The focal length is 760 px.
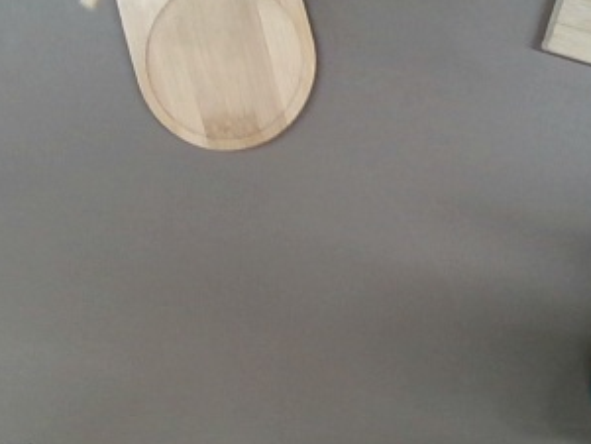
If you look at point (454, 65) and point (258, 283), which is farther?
point (258, 283)

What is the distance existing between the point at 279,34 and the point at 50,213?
234 millimetres

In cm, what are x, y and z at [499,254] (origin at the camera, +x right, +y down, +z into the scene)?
(16.6, 2.6, 61.6)

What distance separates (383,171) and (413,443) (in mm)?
237

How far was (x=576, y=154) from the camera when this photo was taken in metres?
0.60

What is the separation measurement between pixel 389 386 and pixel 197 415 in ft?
0.54

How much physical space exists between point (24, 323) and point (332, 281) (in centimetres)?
25.9

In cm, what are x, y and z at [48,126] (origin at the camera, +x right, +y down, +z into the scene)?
(-19.5, -7.5, 60.2)

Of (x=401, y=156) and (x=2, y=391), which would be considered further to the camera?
(x=2, y=391)

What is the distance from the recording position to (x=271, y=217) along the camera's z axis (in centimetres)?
61.4

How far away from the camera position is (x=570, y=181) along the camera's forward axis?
23.65 inches

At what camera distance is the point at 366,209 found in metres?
0.61

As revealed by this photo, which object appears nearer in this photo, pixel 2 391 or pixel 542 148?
pixel 542 148

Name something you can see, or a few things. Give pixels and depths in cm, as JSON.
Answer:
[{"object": "wooden rack", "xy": [214, 20], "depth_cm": 57.0}]

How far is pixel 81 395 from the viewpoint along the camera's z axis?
2.143 feet

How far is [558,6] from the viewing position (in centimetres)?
55.7

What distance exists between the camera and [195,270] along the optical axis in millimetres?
625

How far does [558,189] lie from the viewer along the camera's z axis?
603mm
